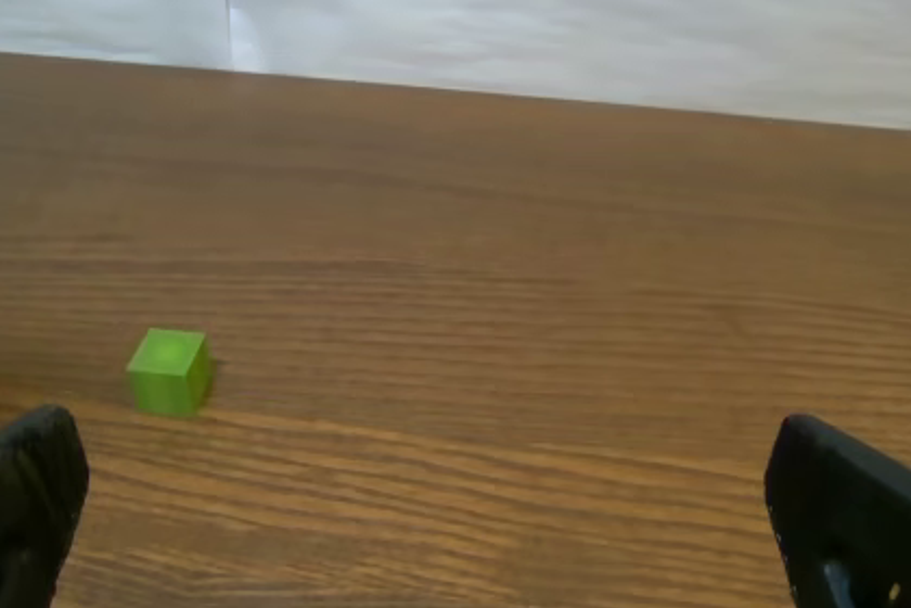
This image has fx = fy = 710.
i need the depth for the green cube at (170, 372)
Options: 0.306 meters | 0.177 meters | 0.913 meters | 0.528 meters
0.306 meters
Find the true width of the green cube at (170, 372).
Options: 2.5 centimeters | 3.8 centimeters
3.8 centimeters
